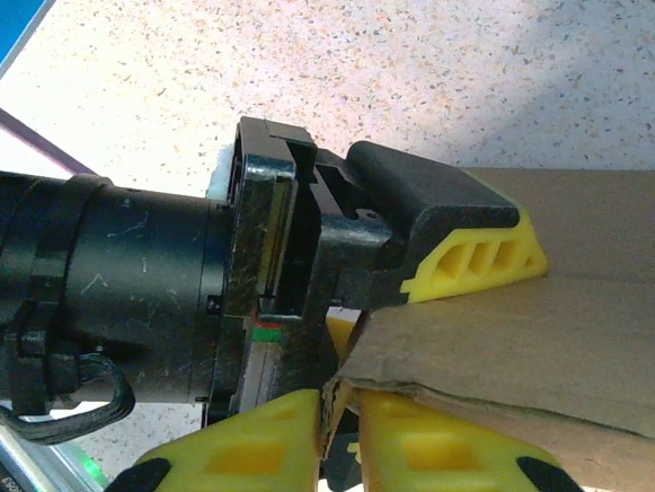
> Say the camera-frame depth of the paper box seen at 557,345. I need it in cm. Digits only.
9.6
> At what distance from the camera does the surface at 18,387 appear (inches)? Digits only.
3.6
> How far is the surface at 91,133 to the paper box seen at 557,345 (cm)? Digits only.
34.3
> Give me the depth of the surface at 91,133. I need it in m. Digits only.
0.330
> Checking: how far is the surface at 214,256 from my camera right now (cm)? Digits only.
9.9
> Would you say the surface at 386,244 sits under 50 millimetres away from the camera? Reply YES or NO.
NO.
